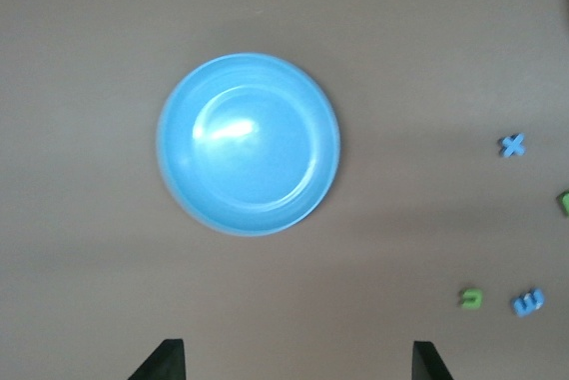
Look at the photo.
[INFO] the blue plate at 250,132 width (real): 20.1 centimeters
